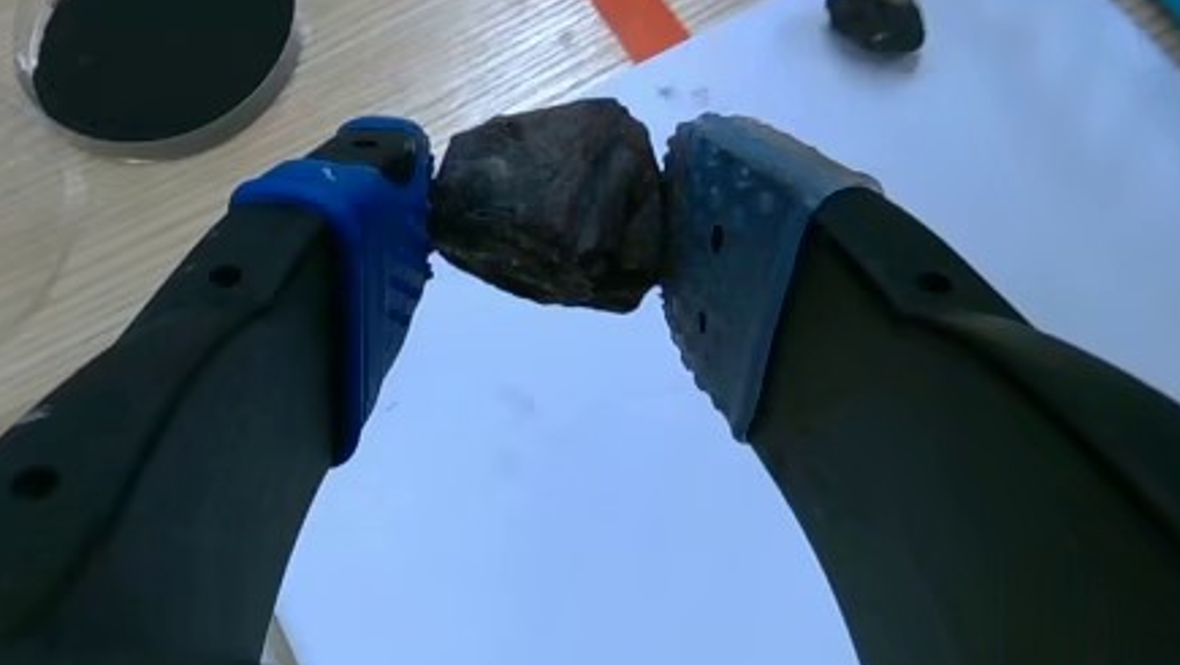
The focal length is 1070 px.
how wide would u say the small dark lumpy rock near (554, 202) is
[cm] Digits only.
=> 3.0
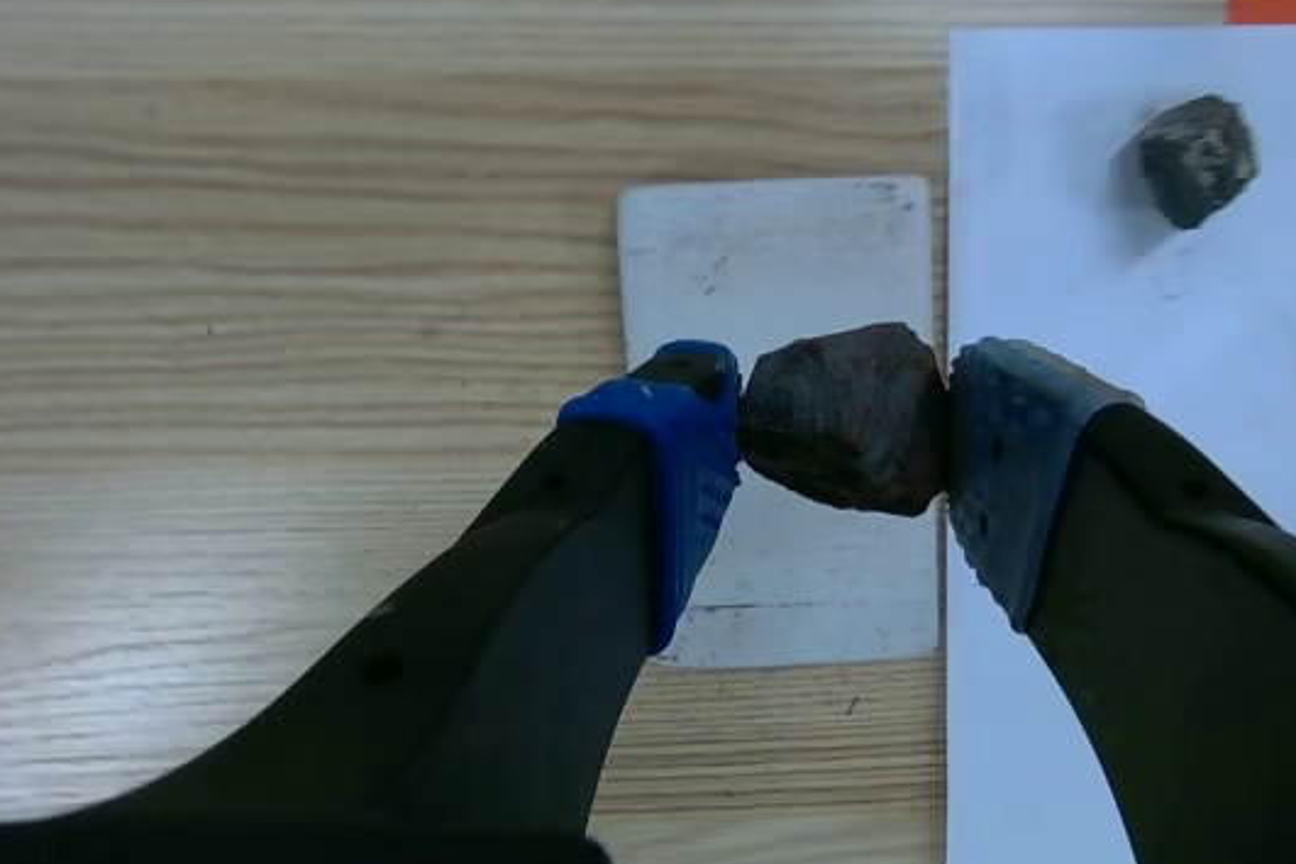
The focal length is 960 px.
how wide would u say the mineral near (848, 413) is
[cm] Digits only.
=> 3.0
